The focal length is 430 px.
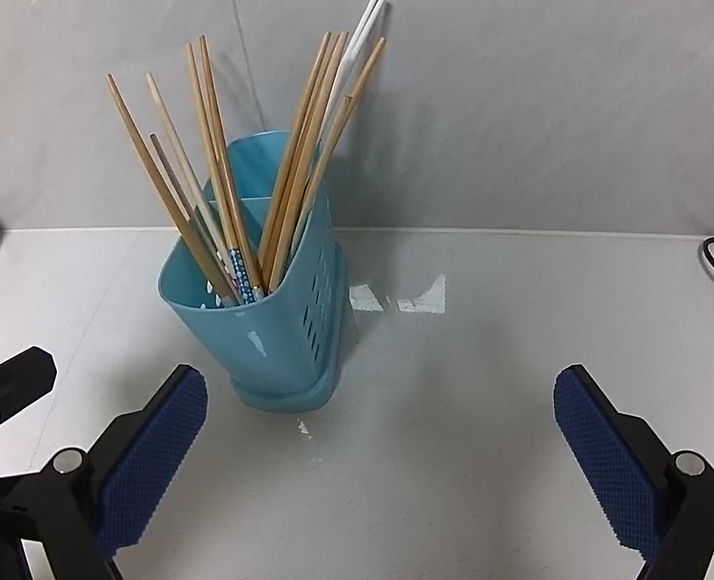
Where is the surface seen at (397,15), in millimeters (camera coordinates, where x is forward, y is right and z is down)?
(246, 25, -183)

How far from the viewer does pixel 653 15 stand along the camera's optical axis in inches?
7.89

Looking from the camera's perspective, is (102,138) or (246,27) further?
(102,138)

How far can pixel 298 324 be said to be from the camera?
0.244 m

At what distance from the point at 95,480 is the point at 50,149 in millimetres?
471

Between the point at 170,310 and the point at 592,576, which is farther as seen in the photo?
the point at 170,310

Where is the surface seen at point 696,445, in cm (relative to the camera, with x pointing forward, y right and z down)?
(23.6, 25.1, 12.5)

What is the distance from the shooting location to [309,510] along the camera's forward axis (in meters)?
0.263

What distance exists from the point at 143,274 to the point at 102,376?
12.1 cm

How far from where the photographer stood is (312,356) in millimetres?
280

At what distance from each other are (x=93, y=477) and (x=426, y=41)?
29.8 cm

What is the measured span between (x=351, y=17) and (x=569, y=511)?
364 mm

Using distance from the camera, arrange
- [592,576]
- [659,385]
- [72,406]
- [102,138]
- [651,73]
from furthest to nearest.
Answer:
[102,138]
[72,406]
[659,385]
[651,73]
[592,576]

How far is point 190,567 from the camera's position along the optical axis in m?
0.239

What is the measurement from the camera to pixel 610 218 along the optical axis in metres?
0.354

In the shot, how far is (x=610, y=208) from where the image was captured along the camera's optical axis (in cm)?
34.5

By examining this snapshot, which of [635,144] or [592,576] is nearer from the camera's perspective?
[592,576]

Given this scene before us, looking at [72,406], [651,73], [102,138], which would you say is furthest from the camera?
[102,138]

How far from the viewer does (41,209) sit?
18.24 inches

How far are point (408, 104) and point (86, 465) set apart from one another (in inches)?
12.04

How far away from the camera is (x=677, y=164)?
29.1cm

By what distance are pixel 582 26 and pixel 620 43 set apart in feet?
0.107

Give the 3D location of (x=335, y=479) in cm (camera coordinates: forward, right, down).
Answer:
(27.5, -1.6, 12.9)
